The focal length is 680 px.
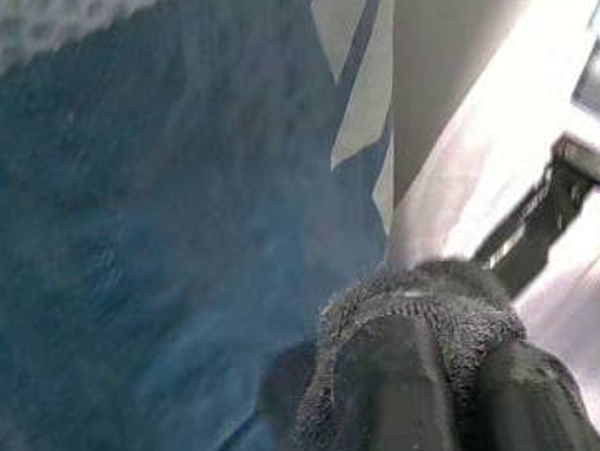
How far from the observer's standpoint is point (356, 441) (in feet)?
0.210

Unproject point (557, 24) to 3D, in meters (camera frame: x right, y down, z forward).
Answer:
(0.152, -0.119, 0.391)

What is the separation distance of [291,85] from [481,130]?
0.189 m

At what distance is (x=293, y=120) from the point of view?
0.306 metres

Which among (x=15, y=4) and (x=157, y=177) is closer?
(x=15, y=4)

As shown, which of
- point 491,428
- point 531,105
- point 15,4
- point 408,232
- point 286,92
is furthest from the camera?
point 408,232

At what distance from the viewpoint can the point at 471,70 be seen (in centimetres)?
46.3

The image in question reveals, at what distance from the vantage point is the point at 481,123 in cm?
43.9

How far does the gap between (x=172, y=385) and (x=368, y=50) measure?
0.186 meters

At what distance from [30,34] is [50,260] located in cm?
7.6

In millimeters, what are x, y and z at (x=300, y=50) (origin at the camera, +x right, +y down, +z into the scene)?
(1, -73, 292)

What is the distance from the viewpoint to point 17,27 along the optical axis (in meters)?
0.172

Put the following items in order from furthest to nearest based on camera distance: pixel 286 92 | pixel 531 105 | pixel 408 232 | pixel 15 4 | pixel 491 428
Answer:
1. pixel 408 232
2. pixel 531 105
3. pixel 286 92
4. pixel 15 4
5. pixel 491 428

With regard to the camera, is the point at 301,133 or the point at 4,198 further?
the point at 301,133

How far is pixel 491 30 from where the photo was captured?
17.27 inches

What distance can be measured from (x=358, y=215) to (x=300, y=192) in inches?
2.64

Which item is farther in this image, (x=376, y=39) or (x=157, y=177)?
(x=376, y=39)

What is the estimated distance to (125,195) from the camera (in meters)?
0.238

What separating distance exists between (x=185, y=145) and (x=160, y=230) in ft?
0.108

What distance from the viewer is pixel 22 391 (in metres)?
0.232

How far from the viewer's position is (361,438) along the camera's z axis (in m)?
0.064

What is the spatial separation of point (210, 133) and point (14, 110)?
0.274 ft

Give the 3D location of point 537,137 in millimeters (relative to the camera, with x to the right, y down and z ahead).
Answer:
(150, -56, 415)
